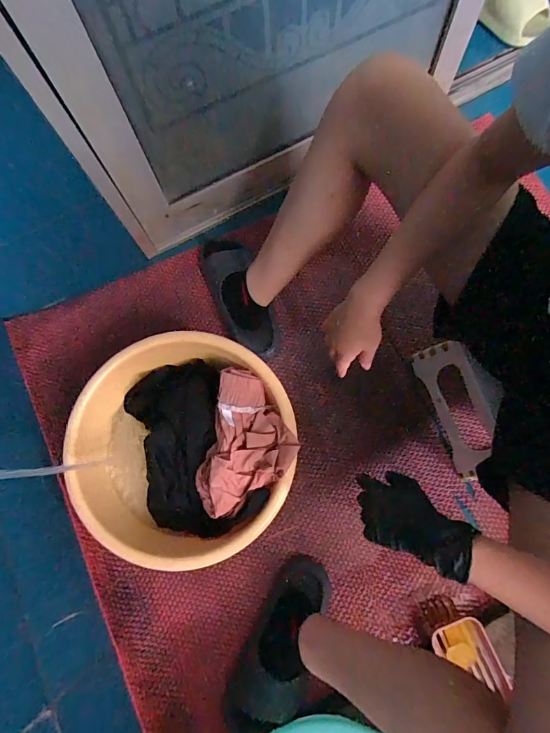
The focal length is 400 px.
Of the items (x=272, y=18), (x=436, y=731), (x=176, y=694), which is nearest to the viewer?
(x=436, y=731)

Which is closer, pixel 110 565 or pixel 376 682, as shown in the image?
pixel 376 682

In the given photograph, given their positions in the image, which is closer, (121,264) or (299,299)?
(299,299)

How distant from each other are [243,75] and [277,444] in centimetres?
57.6

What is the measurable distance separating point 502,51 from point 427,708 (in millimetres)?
1218

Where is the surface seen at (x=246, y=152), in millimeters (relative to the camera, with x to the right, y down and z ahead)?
(-53, -404, 746)

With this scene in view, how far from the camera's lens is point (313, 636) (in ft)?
1.867

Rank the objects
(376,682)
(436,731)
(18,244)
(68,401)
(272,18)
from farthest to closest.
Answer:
(68,401)
(18,244)
(272,18)
(376,682)
(436,731)

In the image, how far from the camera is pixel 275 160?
790mm

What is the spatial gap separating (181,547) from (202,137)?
676 mm

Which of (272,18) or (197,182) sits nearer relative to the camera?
(272,18)

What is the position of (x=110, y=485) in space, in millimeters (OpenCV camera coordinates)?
(-285, 207, 687)

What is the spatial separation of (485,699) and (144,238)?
2.803 ft

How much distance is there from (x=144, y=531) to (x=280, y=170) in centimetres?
72.8

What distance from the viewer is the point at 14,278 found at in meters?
0.725

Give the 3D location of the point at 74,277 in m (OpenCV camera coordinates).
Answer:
(-0.399, -0.177, 0.787)

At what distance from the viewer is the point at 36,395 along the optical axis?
0.769 m

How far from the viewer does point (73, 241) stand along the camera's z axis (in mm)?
726

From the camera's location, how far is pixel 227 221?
2.793ft

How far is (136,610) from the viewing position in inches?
25.86

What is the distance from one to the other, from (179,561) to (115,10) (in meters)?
0.718

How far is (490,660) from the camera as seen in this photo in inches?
23.89

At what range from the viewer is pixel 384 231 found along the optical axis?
0.620 metres
